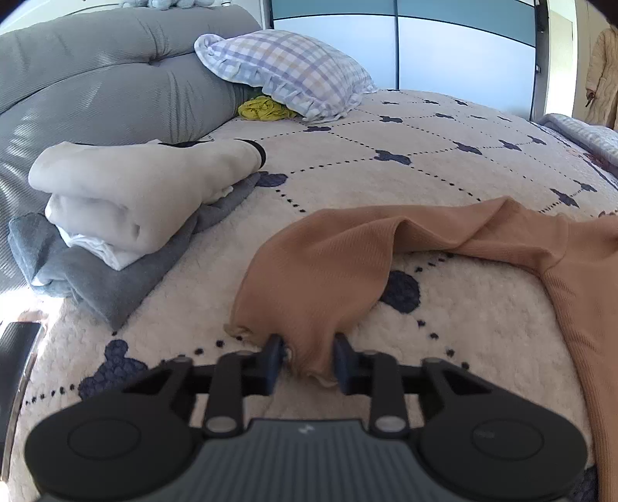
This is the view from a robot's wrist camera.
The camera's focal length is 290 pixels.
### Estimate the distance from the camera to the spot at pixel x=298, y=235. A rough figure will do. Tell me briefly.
Roughly 0.20 meters from the viewpoint.

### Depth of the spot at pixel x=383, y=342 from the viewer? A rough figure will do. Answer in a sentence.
It's roughly 0.17 meters from the lens.

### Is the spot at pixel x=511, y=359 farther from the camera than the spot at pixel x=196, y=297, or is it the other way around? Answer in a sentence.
My answer is the spot at pixel x=196, y=297.

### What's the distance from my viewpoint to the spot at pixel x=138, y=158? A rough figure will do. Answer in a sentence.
It's 0.18 meters away.

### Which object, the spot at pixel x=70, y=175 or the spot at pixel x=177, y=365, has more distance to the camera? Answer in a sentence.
The spot at pixel x=70, y=175 is deeper.

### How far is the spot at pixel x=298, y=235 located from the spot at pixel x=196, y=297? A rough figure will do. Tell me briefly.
approx 0.09 meters

